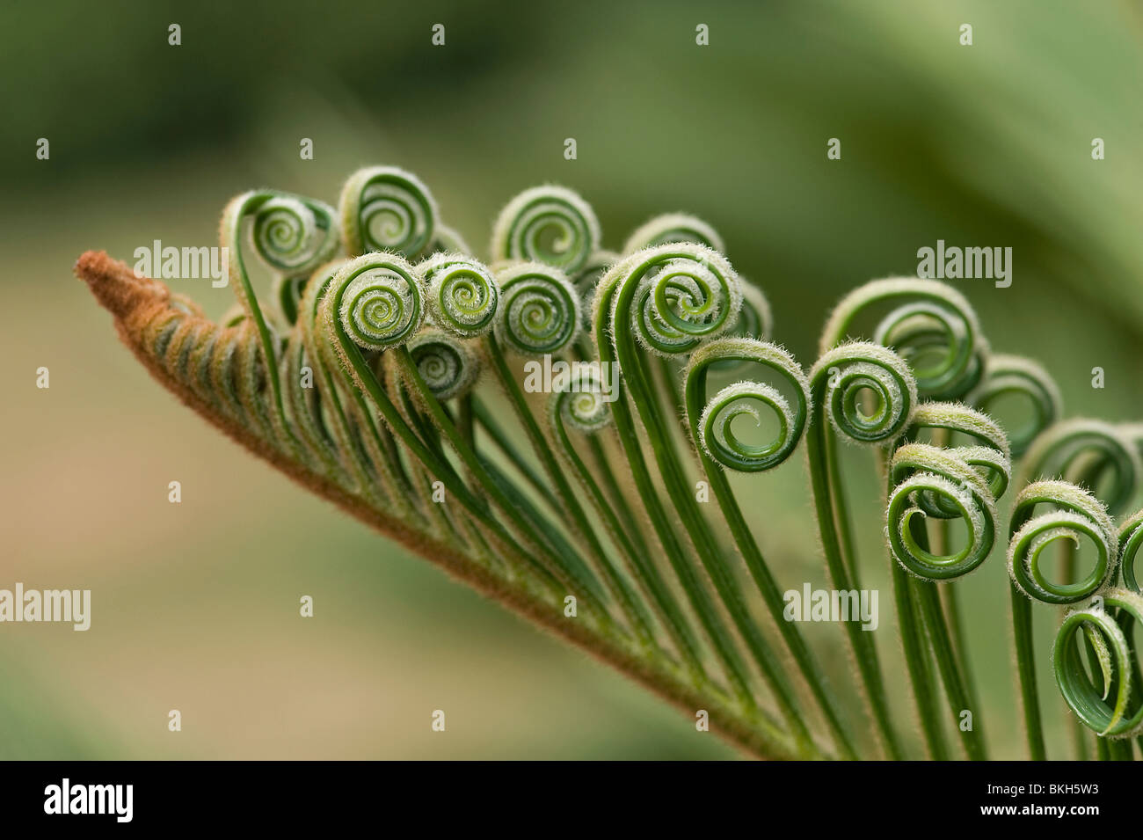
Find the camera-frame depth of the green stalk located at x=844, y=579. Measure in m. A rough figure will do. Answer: The camera's distance to the green stalk located at x=844, y=579 comes out to 0.16 m.
